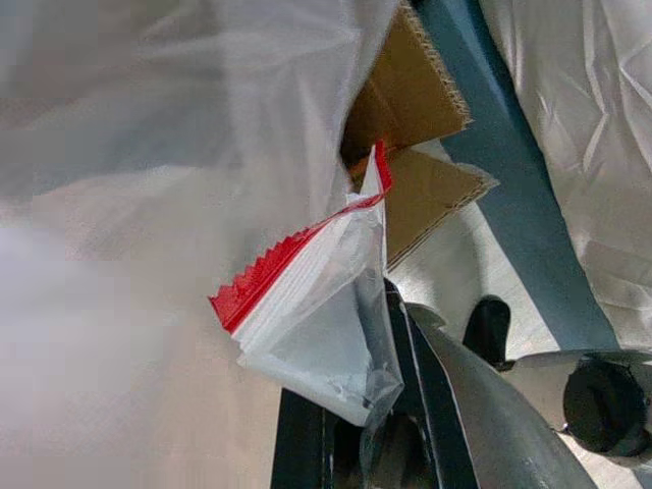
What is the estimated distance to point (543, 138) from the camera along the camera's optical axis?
45.8 centimetres

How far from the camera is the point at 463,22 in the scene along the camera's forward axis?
0.481 m

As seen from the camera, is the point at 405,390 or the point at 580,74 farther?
the point at 580,74

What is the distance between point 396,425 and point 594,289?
564mm

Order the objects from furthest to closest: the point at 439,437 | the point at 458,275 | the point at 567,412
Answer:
the point at 458,275 > the point at 567,412 > the point at 439,437

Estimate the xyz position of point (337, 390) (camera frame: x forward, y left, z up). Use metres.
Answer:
(0.065, -0.001, -0.023)

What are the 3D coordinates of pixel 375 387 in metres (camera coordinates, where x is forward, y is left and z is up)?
(0.068, -0.008, -0.024)

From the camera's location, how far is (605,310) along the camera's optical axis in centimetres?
53.1

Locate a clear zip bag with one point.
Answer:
(316, 306)

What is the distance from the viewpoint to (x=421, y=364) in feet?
0.225

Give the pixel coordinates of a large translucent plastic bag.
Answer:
[143, 111]

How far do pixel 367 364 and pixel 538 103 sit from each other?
1.511ft

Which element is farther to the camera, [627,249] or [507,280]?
[507,280]

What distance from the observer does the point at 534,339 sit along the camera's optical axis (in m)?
0.745

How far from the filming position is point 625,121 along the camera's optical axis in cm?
36.0

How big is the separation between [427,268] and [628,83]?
405 mm

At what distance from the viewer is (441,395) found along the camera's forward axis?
0.066 metres

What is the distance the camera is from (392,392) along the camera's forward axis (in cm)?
6.7

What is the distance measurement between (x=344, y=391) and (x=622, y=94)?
1.331 ft
